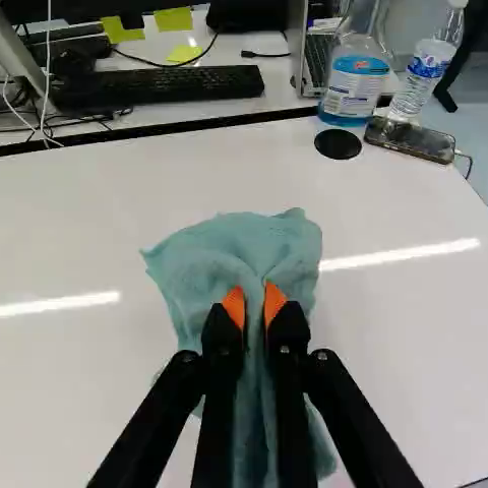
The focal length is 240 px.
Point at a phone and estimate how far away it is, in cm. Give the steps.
Pixel: (410, 139)
Edges: (366, 126), (455, 151)
Size in the image = sqrt((455 - 366)^2 + (151 - 126)^2) = 92 px
True size ≈ 16.7 cm
Distance from the camera = focal length * true size / size in the image = 240 * 16.7 / 92 = 43.6 cm
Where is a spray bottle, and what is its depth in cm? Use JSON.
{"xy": [358, 72], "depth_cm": 40.8}
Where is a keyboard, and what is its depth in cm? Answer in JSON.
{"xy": [162, 89], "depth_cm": 51.2}
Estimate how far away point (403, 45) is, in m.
0.417
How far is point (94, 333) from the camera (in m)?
0.295
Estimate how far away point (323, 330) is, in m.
0.299
